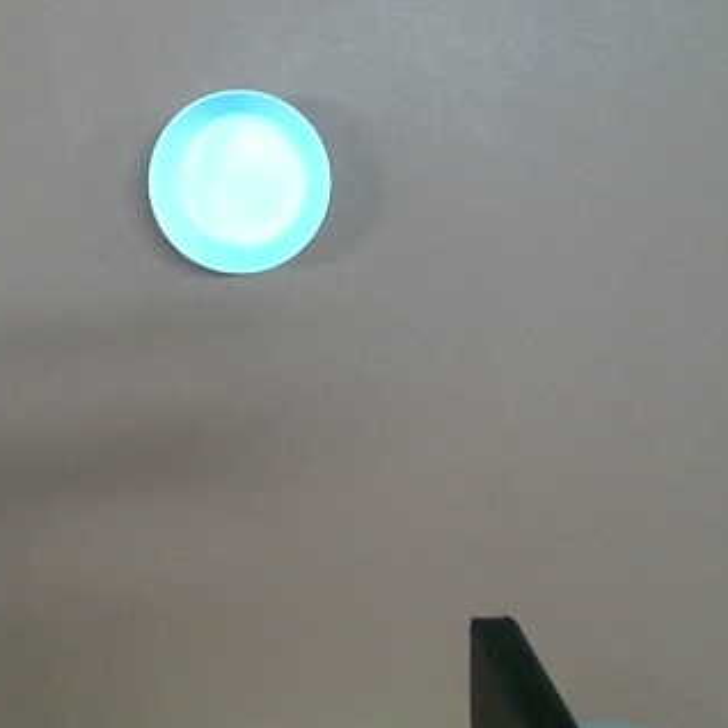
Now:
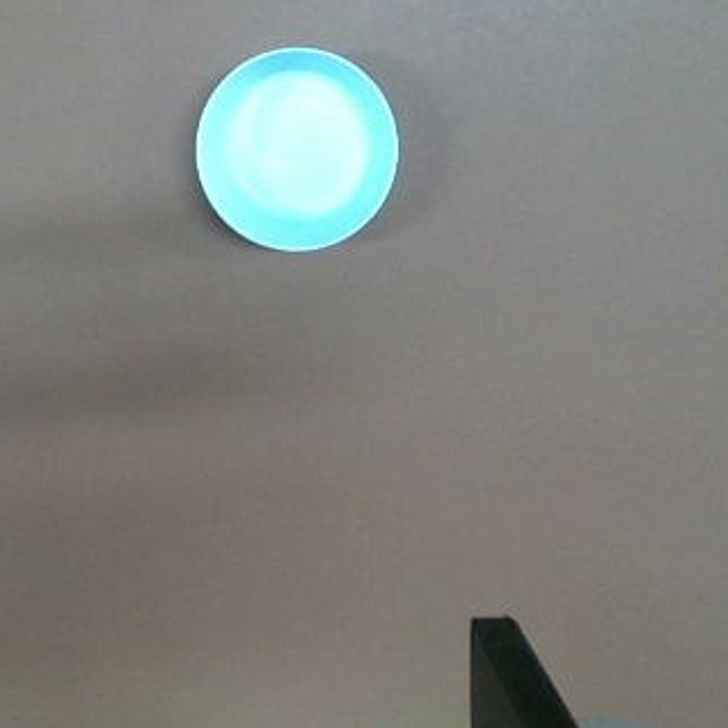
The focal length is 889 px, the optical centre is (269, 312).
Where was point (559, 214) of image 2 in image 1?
[481, 238]
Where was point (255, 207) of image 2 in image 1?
[204, 236]
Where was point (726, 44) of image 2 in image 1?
[619, 84]
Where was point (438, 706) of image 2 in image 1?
[391, 716]
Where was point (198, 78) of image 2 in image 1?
[148, 120]
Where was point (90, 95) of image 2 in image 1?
[52, 137]
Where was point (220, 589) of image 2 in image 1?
[179, 605]
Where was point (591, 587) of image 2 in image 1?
[530, 591]
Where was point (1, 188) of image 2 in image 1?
out of view
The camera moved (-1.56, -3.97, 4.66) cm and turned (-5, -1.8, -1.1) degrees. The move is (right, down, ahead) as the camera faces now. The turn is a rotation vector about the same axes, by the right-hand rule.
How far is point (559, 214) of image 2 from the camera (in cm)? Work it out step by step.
Match in image 1: (481, 238)
Lens distortion: small
With the camera's turn undone = (481, 238) rotated by (5, 1.8, 1.1) degrees = (515, 163)
Shift in y = 163 - 214 = -51 px
Pixels from centre = 163 - 312 = -149 px
Depth = (focal length * move down - pixels from centre * move ahead) / shift = (889 * (-3.97) - (-149) * 4.66) / (-51) = (-3529.33 - (-694.34)) / (-51) = -2834.99 / (-51) = 55.6 cm
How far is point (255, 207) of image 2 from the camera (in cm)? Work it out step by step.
Match in image 1: (204, 236)
Lens distortion: small
With the camera's turn undone = (204, 236) rotated by (5, 1.8, 1.1) degrees = (234, 156)
Shift in y = 156 - 207 = -51 px
Pixels from centre = 156 - 312 = -156 px
Depth = (focal length * move down - pixels from centre * move ahead) / shift = (889 * (-3.97) - (-156) * 4.66) / (-51) = (-3529.33 - (-726.96)) / (-51) = -2802.37 / (-51) = 54.9 cm
